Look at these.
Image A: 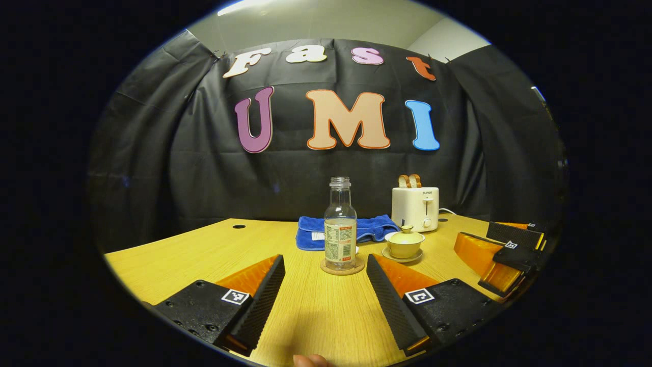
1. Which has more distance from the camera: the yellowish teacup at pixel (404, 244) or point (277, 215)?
Point (277, 215).
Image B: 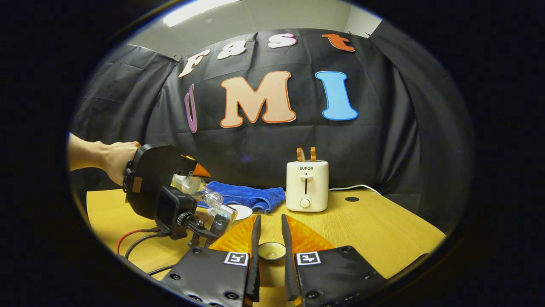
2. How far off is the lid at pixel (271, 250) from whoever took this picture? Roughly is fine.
9 centimetres.
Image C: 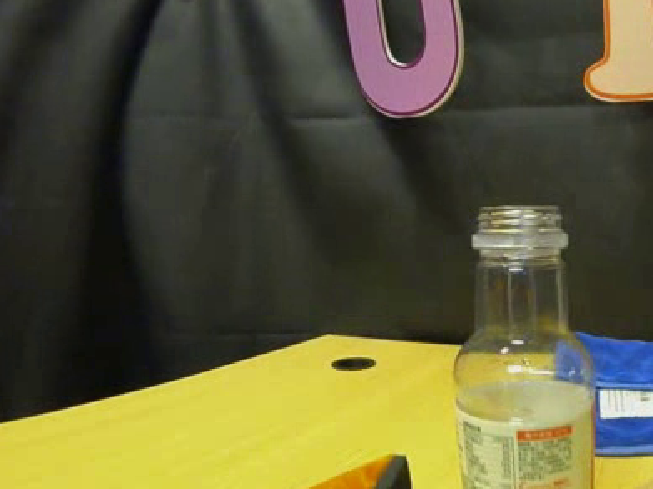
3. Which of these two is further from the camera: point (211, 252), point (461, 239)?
Point (211, 252).
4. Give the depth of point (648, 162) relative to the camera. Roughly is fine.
49 centimetres.
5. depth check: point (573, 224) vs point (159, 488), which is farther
Point (573, 224).
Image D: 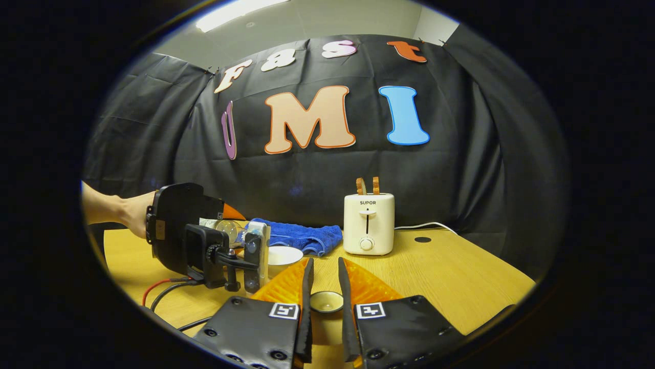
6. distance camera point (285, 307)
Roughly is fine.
6 centimetres.
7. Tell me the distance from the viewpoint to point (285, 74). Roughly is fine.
61 centimetres.
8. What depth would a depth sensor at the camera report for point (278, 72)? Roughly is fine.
62 centimetres.
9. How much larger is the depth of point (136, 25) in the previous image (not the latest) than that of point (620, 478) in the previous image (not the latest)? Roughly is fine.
59 centimetres.
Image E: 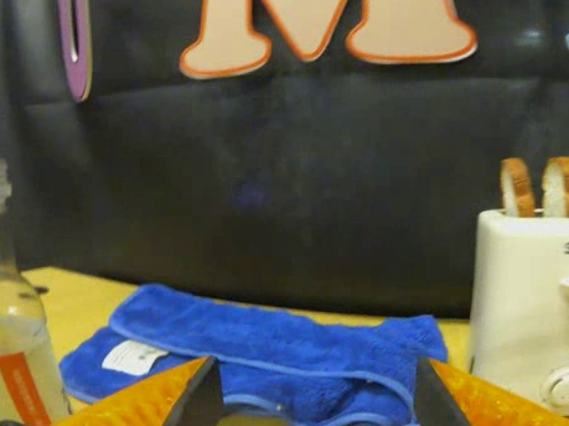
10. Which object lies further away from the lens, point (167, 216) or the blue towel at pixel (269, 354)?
Point (167, 216).
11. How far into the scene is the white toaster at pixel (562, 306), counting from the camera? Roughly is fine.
20 centimetres.
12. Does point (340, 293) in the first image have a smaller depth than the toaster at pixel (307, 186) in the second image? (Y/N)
Y.
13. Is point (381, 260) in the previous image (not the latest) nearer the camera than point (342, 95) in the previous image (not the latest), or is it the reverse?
Point (381, 260) in the previous image (not the latest).
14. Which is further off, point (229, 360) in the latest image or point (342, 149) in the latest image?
Point (342, 149) in the latest image.
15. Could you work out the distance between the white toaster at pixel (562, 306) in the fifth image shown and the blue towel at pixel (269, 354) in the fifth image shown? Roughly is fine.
23 centimetres.
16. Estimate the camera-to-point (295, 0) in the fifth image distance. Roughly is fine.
43 centimetres.
